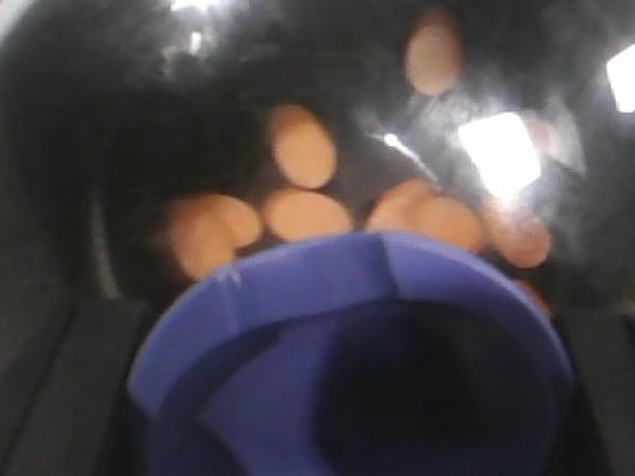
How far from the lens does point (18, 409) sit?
3.35 inches

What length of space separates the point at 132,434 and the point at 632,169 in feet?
0.388

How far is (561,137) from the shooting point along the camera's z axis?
19.4 centimetres

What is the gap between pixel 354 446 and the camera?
0.317 feet

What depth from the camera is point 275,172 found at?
0.729 ft

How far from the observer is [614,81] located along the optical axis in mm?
165

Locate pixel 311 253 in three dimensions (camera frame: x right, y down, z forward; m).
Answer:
(-0.001, 0.002, 0.084)

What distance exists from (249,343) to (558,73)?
0.121 meters

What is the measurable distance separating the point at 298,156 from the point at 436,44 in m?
0.050

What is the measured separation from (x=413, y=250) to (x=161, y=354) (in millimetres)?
29

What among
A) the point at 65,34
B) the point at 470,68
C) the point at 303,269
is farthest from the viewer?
the point at 470,68

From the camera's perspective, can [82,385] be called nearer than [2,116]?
Yes

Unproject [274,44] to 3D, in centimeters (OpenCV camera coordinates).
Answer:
(-1.0, -4.3, 17.4)

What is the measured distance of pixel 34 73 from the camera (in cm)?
16.2

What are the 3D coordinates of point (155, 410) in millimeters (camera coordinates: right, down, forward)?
(-18, 19, 88)

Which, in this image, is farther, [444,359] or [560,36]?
[560,36]

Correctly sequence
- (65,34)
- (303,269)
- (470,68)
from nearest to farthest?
(303,269) < (65,34) < (470,68)

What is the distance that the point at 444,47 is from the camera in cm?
21.1

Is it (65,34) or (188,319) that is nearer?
(188,319)

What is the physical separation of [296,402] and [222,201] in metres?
0.133

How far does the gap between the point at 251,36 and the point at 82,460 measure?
11.0 cm

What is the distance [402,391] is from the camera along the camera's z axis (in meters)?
0.099

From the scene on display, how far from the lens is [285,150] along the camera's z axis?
22.3 cm
